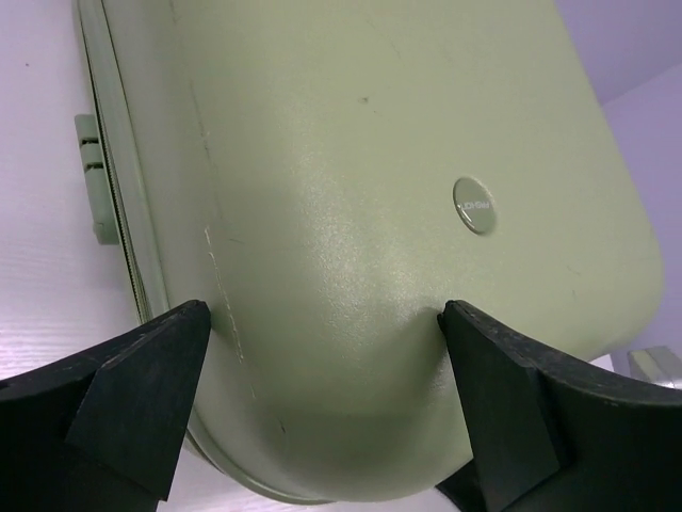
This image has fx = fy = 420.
Operator: The spot at (150, 59) or the spot at (298, 208): which one is nearer the camera?
(a) the spot at (150, 59)
(b) the spot at (298, 208)
Robot: (b)
Operator: The spot at (378, 196) or the spot at (551, 491): which one is nearer the camera?
(a) the spot at (378, 196)
(b) the spot at (551, 491)
Robot: (b)
Operator: What's the depth of the spot at (353, 182) in this frame?
(a) 0.150 m
(b) 0.216 m
(c) 0.450 m
(d) 0.312 m
Robot: (a)
Operator: I want to know how far the spot at (156, 56) is from the camera.
(a) 0.158 m
(b) 0.741 m
(c) 0.342 m
Robot: (a)
